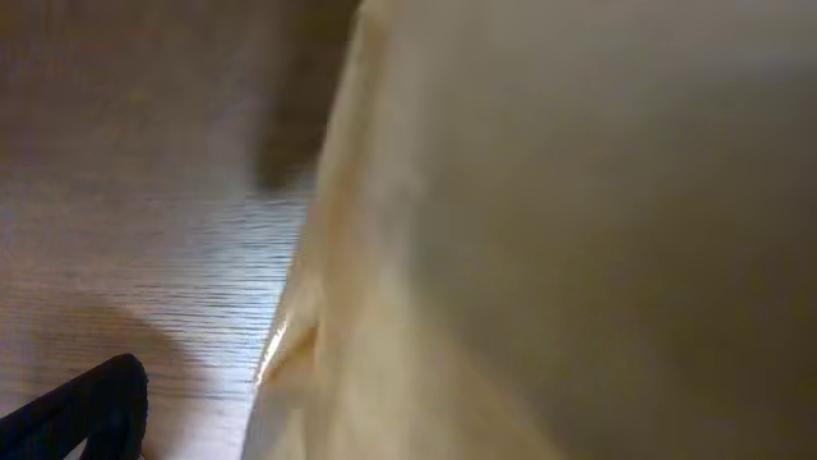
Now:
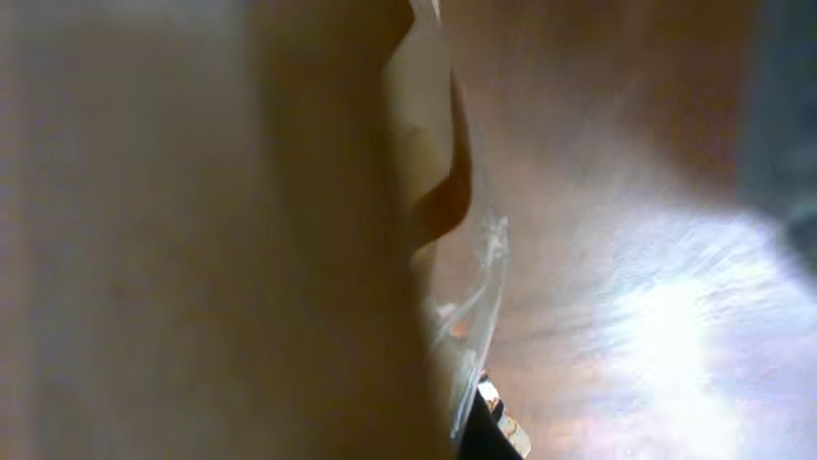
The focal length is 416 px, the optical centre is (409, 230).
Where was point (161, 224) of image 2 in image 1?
out of view
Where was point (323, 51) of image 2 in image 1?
out of view
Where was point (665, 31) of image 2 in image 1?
out of view
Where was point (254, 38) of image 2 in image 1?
out of view
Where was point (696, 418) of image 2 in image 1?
out of view
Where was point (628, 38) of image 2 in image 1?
out of view
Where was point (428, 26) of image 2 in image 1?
out of view
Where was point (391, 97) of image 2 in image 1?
out of view
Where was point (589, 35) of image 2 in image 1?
out of view
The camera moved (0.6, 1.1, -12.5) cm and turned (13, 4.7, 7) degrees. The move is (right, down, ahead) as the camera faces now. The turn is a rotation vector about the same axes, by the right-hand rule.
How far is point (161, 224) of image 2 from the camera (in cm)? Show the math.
In image 1: out of view, so can't triangulate
Depth by eye ≈ 21.7 cm
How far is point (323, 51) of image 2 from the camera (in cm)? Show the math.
In image 1: out of view, so can't triangulate
Depth by eye ≈ 19.5 cm
